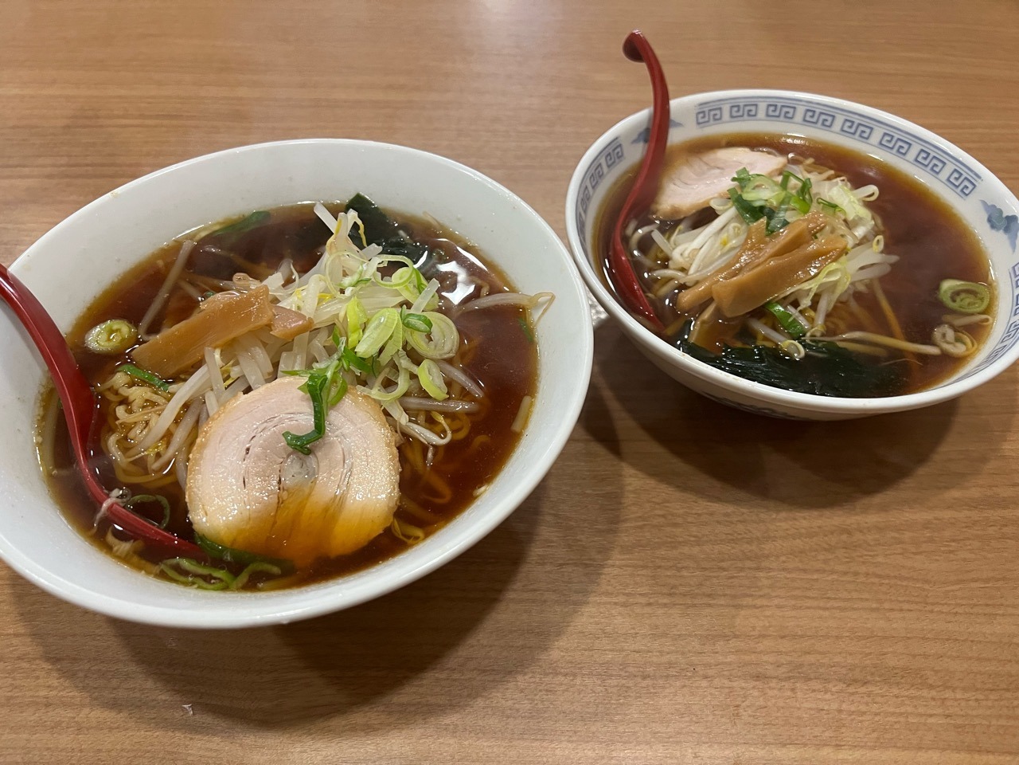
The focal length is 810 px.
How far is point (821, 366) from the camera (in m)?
0.316
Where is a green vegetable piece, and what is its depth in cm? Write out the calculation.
Pixel: (800, 371)
Opposite edges: (677, 347), (904, 383)
Span in pixels = √((904 - 677)² + (383 - 347)²) = 230 px
True span ≈ 8.8 cm
Depth = focal length · true span / span in pixels = 810 · 8.8 / 230 = 31.0 cm
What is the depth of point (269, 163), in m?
0.327
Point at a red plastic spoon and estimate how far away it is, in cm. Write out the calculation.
Pixel: (641, 182)
Opposite edges: (630, 309), (645, 38)
Span in pixels = √((645 - 630)² + (309 - 38)²) = 271 px
True span ≈ 12.3 cm
Depth = focal length · true span / span in pixels = 810 · 12.3 / 271 = 36.8 cm
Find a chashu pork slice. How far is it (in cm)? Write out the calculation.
Pixel: (293, 480)
Opposite edges: (189, 476), (399, 474)
Span in pixels = √((399 - 189)² + (476 - 474)²) = 210 px
True span ≈ 6.7 cm
Depth = focal length · true span / span in pixels = 810 · 6.7 / 210 = 25.8 cm
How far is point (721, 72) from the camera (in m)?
0.502
